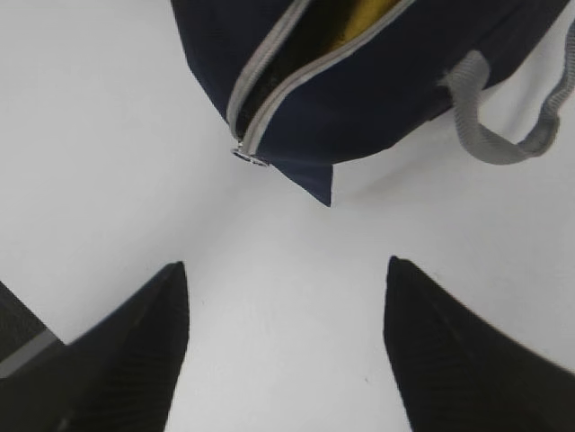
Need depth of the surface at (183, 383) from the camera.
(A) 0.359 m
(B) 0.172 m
A

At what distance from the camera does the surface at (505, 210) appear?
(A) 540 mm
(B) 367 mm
B

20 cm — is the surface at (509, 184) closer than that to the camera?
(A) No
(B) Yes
A

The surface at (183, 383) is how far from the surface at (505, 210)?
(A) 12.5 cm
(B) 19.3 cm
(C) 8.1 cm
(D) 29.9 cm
D

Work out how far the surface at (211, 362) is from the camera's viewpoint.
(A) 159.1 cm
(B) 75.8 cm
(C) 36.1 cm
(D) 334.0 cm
C

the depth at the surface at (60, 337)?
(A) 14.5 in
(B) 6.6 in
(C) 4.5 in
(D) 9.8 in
A

